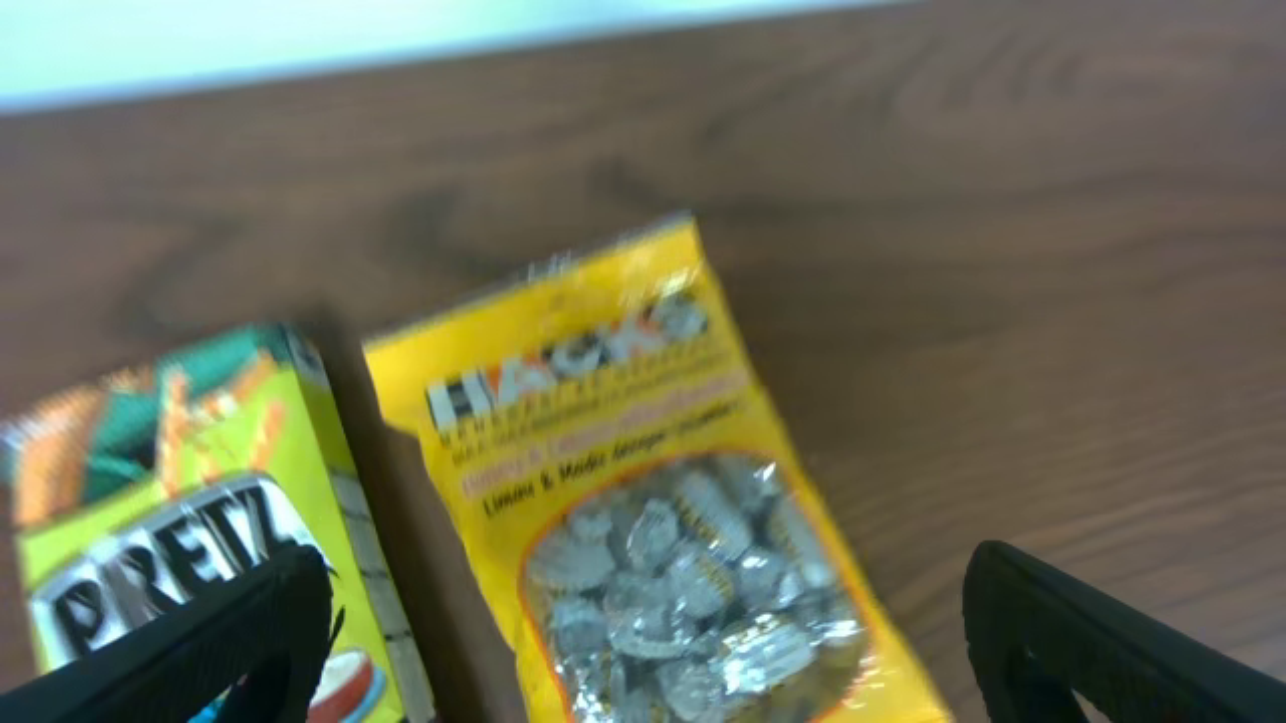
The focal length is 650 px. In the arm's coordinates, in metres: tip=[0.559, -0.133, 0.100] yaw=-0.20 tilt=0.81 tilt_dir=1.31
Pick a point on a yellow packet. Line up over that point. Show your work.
Yellow packet: at (686, 609)
Going straight down, the gripper lands at: (616, 609)
Error right in the image ≈ 0.018 m
Error up in the image ≈ 0.001 m
Image right, in the arm's axes = (cos(yaw), sin(yaw)) = (cos(-0.20), sin(-0.20)) = (0.980, -0.199)
Image up, in the arm's axes = (-sin(yaw), cos(yaw)) = (0.199, 0.980)
Move = error right × image right + error up × image up = 0.018 × (0.980, -0.199) + 0.001 × (0.199, 0.980) = (0.018, -0.003) m
New position = tip + move = (0.559, -0.133) + (0.018, -0.003) = (0.577, -0.136) m
Distance to move = √(0.018² + (-0.003)²) = 0.018 m
Lined up to begin with (within 0.02 m)? 0.018 < 0.02, so yes
